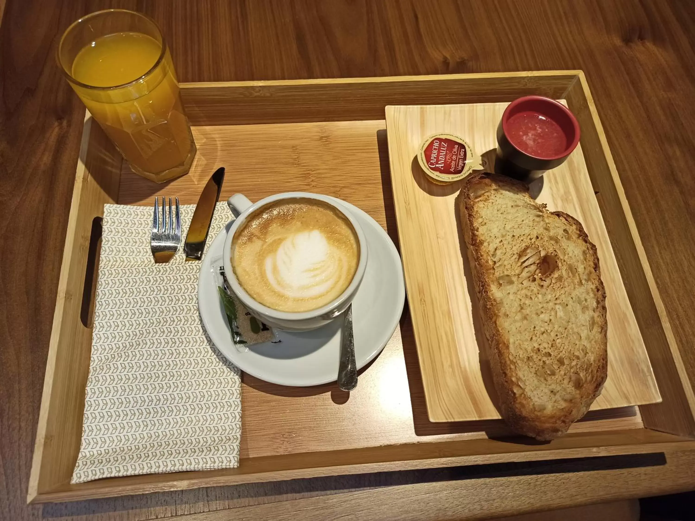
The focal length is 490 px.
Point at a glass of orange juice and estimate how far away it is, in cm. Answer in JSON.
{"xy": [130, 89], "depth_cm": 33.6}
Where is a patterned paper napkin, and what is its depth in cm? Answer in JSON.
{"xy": [154, 363], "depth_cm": 33.8}
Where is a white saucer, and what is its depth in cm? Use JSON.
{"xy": [324, 340], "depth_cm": 33.6}
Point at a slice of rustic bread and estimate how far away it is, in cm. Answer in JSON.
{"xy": [534, 306], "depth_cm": 35.7}
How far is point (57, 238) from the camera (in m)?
0.394
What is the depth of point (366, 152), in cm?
43.6
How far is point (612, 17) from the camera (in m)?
0.533
